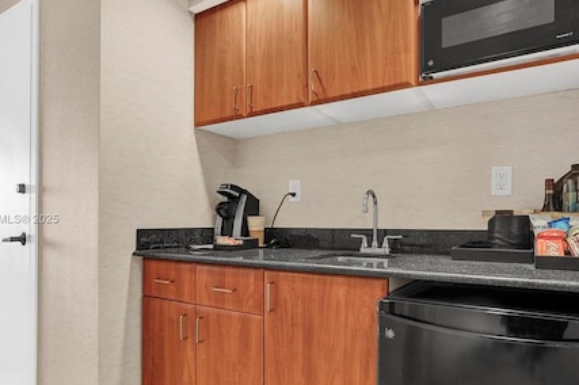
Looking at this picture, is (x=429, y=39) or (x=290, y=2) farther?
(x=290, y=2)

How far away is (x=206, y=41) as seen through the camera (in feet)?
7.22

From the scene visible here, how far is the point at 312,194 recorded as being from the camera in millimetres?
2172

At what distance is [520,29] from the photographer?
129 cm

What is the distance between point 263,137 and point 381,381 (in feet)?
5.28

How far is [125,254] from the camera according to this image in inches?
73.0

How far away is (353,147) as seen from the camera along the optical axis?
6.72ft

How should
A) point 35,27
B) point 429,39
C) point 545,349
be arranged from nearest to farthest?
point 545,349 → point 429,39 → point 35,27

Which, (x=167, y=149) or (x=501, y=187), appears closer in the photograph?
(x=501, y=187)

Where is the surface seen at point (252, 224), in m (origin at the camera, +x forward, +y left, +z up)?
(2.24, 0.20, -0.19)

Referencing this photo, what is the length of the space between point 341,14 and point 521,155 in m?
0.97

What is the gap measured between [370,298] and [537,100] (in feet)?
3.67

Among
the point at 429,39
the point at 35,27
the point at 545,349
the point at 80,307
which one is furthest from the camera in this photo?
the point at 35,27

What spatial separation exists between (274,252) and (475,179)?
38.4 inches

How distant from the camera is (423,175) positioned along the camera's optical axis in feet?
5.96

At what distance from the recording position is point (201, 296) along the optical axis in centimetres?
163

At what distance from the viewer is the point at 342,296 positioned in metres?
1.26

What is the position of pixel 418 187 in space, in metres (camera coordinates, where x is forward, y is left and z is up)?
(1.83, -0.62, 0.02)

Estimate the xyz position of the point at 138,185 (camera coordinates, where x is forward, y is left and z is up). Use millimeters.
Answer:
(1935, 714, 28)

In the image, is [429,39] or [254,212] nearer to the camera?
[429,39]

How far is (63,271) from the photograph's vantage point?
1914mm

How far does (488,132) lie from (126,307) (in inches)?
71.7

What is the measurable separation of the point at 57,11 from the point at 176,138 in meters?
0.80
